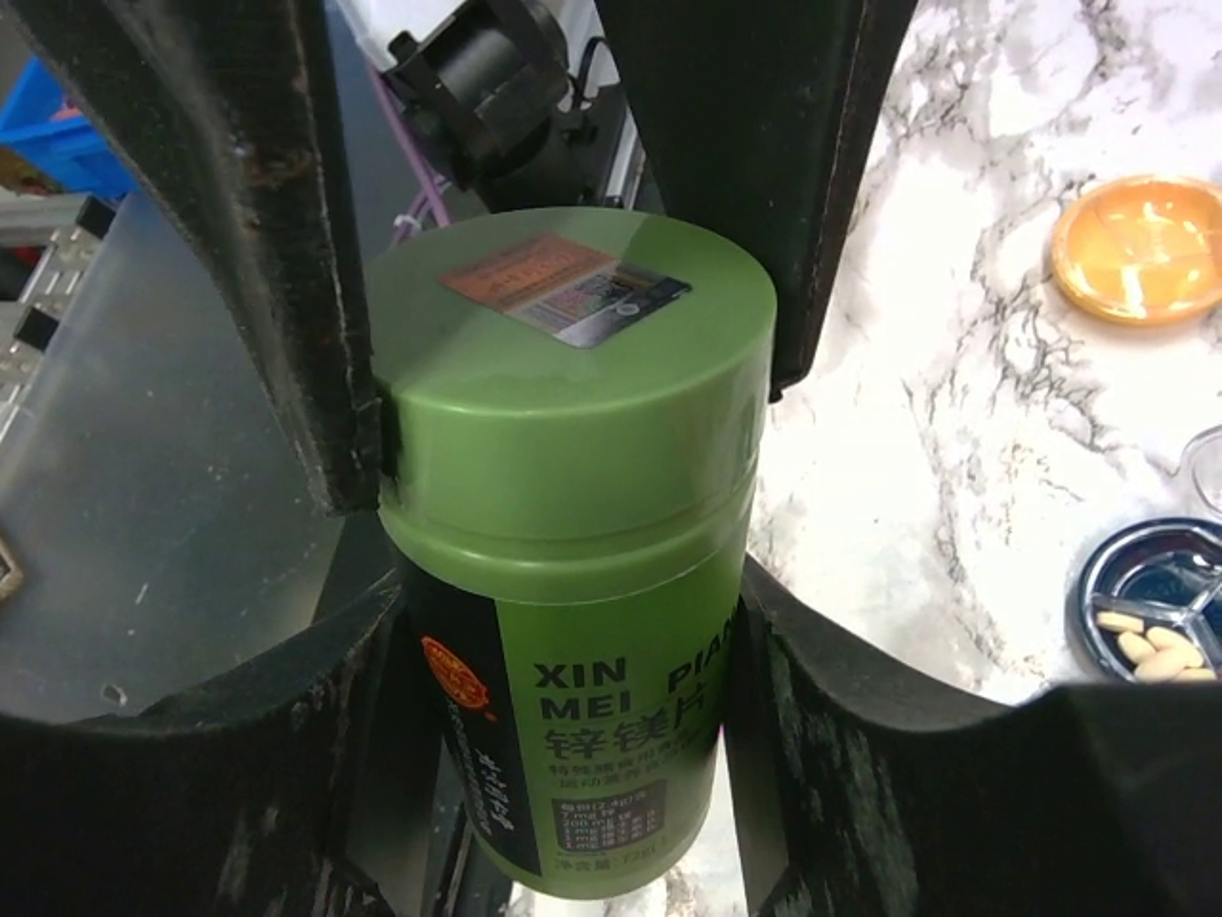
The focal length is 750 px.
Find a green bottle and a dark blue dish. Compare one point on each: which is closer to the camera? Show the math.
Green bottle: at (569, 358), depth ≈ 7.1 cm
Dark blue dish: at (1159, 558), depth ≈ 28.6 cm
Depths: 7.1 < 28.6
Closer: green bottle
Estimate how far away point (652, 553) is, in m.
0.08
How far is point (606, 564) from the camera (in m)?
0.08
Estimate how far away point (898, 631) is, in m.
0.32
